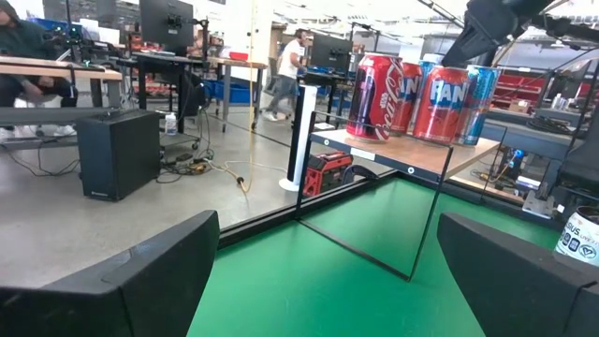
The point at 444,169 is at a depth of 0.33 m.
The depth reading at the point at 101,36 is 2.43 m.
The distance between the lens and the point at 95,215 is 1.80 m.
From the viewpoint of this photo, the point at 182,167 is 2.67 m away.
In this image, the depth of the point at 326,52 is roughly 3.47 m.
